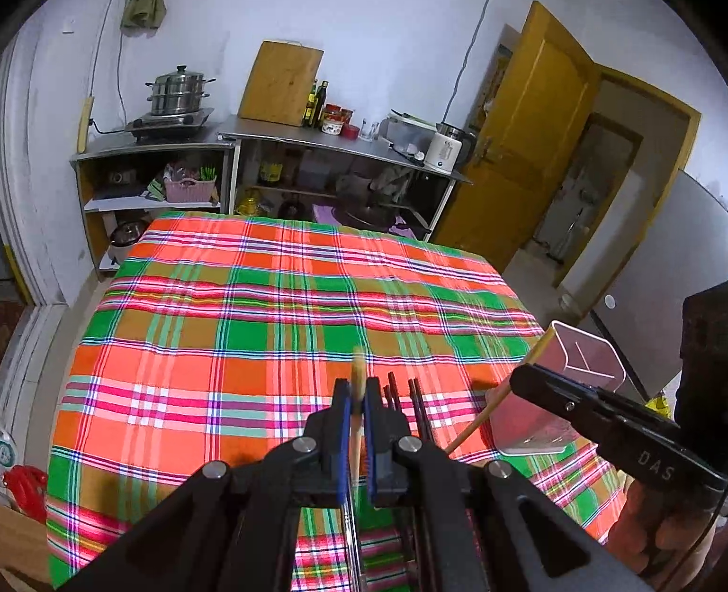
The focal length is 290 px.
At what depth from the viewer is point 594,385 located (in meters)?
0.269

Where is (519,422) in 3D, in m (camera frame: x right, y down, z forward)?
(0.176, 0.138, 0.271)

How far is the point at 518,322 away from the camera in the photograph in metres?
0.494

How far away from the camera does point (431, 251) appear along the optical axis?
614 millimetres

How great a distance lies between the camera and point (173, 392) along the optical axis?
8.81 inches

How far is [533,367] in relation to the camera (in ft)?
0.444

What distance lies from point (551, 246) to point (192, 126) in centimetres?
399.0

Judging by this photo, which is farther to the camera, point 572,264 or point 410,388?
point 572,264

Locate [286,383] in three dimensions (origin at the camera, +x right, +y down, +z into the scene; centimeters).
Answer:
(-7.7, 8.7, 27.5)

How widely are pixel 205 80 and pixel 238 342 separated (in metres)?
1.223

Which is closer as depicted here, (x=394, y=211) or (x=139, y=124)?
(x=139, y=124)

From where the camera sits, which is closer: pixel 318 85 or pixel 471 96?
pixel 318 85

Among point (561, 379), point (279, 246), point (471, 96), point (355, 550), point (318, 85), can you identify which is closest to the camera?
point (561, 379)

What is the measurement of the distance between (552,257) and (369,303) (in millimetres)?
3877

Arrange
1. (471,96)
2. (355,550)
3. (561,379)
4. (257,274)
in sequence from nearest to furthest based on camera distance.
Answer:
(561,379), (355,550), (257,274), (471,96)

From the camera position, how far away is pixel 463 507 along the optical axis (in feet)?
0.167

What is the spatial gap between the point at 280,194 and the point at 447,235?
97.6 cm

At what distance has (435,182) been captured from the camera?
150.6cm

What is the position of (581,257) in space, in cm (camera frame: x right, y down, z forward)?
(223.6, -42.9, 236.7)

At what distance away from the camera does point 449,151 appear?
1.182 meters

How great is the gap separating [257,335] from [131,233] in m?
1.235

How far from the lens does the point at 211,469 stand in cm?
6.1

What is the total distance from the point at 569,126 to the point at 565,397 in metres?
2.042
